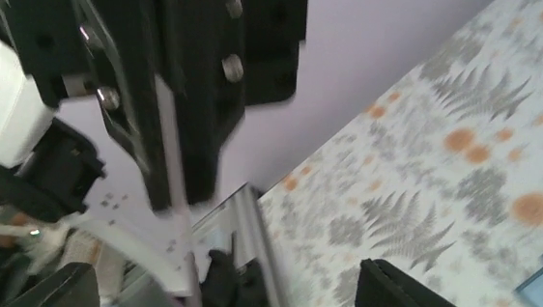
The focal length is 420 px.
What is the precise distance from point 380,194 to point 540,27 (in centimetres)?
33.3

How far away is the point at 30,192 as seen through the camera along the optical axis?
39.5 centimetres

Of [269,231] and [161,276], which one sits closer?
[161,276]

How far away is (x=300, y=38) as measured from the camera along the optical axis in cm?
15.7

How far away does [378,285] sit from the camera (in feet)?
0.28

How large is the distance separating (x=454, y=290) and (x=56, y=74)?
47.7 cm

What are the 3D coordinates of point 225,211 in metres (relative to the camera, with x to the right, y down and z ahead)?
(-0.100, 0.124, 0.889)

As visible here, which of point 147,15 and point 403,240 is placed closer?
point 147,15

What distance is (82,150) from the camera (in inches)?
17.56

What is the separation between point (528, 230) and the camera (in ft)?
1.56

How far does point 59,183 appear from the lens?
0.41m

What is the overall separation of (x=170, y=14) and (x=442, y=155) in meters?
0.58

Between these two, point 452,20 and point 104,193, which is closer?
point 104,193

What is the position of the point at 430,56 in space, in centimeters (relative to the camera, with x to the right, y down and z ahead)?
(27.6, -17.2, 75.6)

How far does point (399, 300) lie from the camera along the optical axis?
74 mm

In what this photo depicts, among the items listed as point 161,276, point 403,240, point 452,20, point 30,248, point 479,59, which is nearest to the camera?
point 161,276

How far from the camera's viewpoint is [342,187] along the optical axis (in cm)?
70.3

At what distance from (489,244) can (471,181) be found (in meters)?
0.09

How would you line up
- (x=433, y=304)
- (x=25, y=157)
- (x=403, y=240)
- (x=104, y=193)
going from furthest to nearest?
(x=403, y=240), (x=104, y=193), (x=25, y=157), (x=433, y=304)

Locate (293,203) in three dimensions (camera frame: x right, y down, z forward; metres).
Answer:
(0.036, 0.089, 0.762)

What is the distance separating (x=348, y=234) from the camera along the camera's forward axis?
0.63m

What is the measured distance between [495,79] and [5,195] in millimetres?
652
